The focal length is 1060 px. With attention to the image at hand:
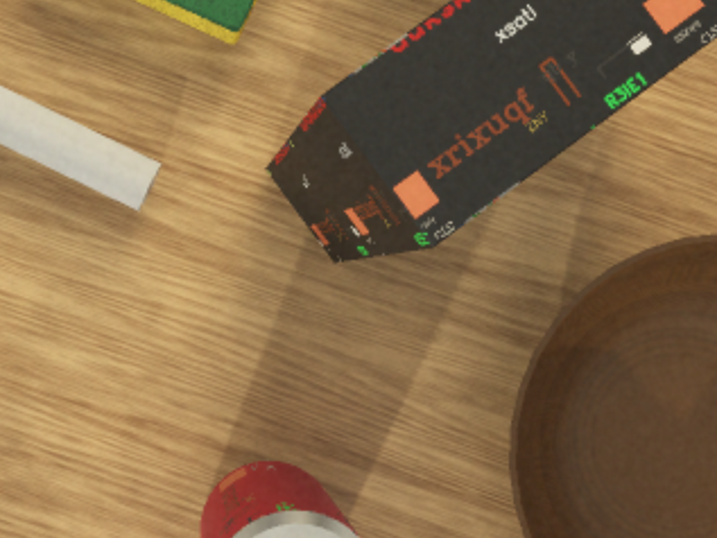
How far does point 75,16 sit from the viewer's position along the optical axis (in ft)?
1.644

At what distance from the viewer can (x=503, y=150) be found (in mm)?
329

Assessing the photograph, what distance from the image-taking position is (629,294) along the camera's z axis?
0.522 meters

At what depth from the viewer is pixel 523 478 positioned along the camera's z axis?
0.500m

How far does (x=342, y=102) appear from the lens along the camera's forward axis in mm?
320

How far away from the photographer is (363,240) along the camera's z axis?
1.364 feet
